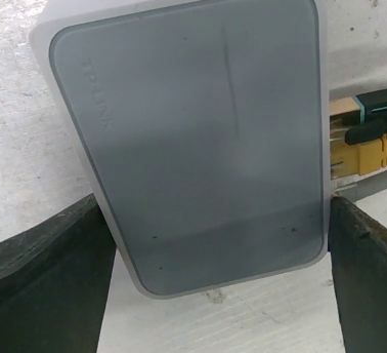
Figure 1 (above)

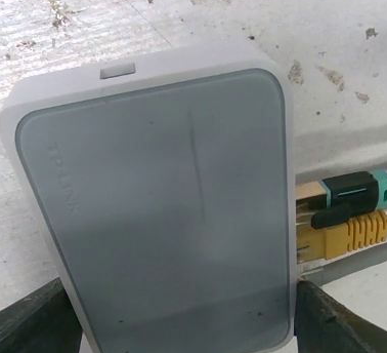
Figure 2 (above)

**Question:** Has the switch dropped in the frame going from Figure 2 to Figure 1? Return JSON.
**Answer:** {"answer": "no"}

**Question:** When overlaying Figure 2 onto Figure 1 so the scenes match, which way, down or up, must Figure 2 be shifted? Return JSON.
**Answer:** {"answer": "up"}

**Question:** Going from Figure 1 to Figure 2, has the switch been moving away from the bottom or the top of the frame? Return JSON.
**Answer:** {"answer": "the top"}

